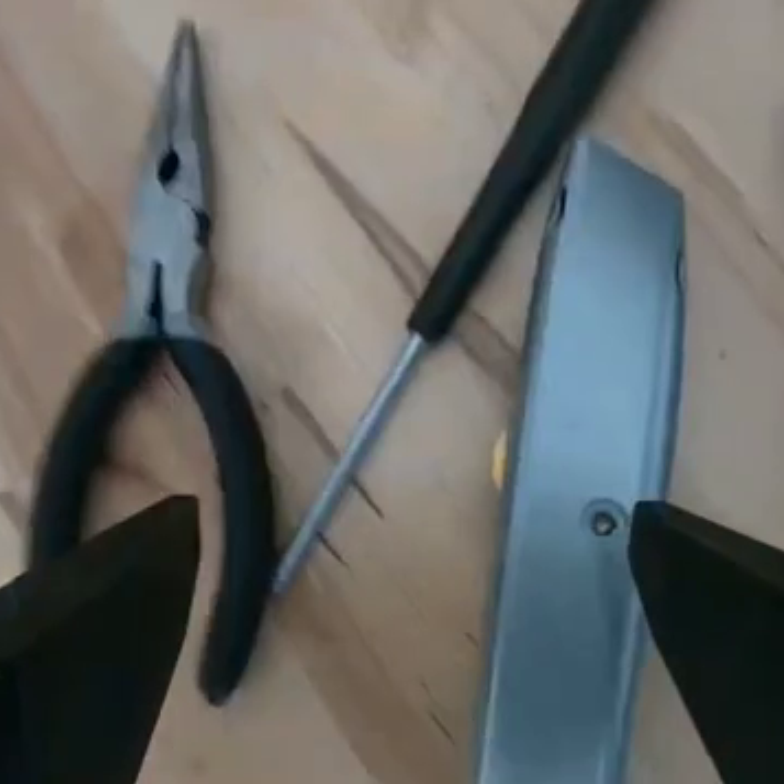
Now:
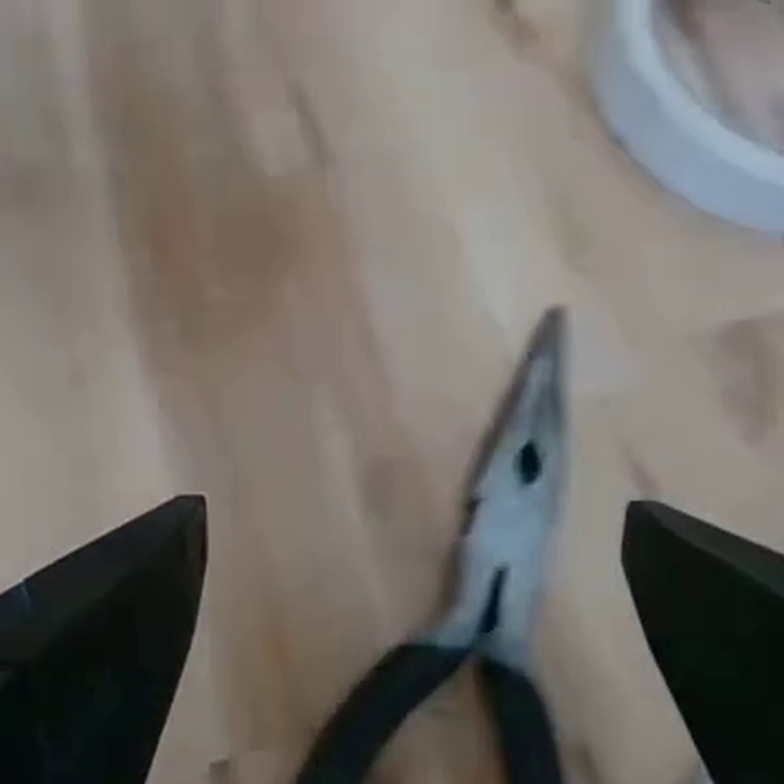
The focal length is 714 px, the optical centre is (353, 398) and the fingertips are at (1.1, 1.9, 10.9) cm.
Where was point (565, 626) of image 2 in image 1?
[239, 292]
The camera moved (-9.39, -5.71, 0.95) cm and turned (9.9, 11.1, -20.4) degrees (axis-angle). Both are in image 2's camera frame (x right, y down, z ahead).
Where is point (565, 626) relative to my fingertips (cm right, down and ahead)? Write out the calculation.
Same point in image 1: (239, 292)
Lens distortion: small
Corrected for the turn = (239, 292) rotated by (-9.9, -11.1, 20.4) degrees = (121, 353)
Parallax in x = 121 - 565 = -444 px
Pixels from centre = 121 - 353 = -232 px
Depth = (focal length * move right - pixels from centre * move ahead) / parallax = (714 * (-9.39) - (-232) * 0.95) / (-444) = (-6704.46 - (-220.4)) / (-444) = -6484.06 / (-444) = 14.6 cm
Right of the camera = (x - centre x) * depth / focal length = (565 - 353) * 14.6 / 714 = 4.3 cm
Down from the camera = (y - centre y) * depth / focal length = (626 - 398) * 14.6 / 714 = 4.7 cm
Offset = (right, down, depth) - fingertips = (4.3, 4.7, 14.6) - (1.1, 1.9, 10.9) = (3.2, 2.8, 3.7) cm
Is that point where the fingertips would close? no
